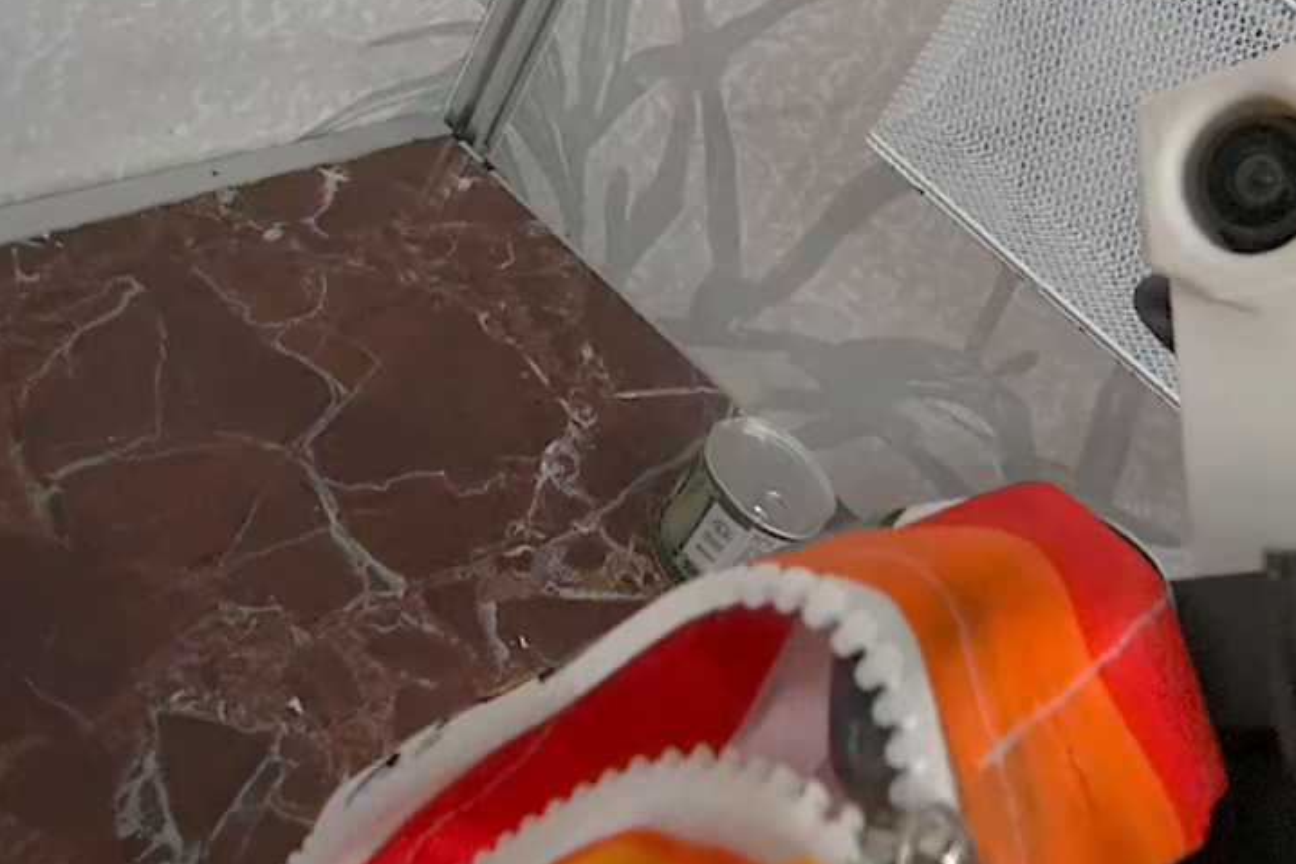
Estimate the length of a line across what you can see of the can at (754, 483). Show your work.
Real span: about 8.2 cm
Opposite edges: (664, 511), (818, 464)
Apparent span = sqrt((818 - 664)^2 + (511 - 464)^2) = 161 px
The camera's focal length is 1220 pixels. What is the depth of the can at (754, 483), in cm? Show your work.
Depth = focal length * real span / apparent span = 1220 * 8.2 / 161 = 62.1 cm
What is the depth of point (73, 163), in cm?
59.5
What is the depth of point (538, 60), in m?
0.844
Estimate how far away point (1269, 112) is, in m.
0.183
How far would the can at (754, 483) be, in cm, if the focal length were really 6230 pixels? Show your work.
Depth = focal length * real span / apparent span = 6230 * 8.2 / 161 = 317.3 cm
